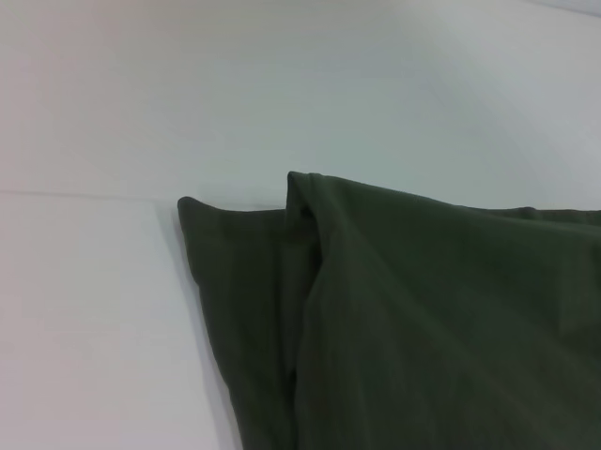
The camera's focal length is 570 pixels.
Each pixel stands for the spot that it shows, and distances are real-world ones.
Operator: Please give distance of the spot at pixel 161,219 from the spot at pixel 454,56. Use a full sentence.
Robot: The distance separating the spot at pixel 161,219 and the spot at pixel 454,56 is roughly 18.2 in.
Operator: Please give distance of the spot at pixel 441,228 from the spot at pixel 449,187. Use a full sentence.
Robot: The distance separating the spot at pixel 441,228 and the spot at pixel 449,187 is roughly 3.6 in.
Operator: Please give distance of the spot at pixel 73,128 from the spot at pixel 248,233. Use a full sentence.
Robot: The distance separating the spot at pixel 73,128 and the spot at pixel 248,233 is roughly 5.5 in.
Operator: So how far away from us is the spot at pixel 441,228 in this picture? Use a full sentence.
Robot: The image puts the spot at pixel 441,228 at a depth of 14.1 in.
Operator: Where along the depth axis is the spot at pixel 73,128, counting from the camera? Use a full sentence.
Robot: The scene depth at the spot at pixel 73,128 is 14.6 in.
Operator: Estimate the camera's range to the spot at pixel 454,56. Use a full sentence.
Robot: The scene depth at the spot at pixel 454,56 is 26.0 in.
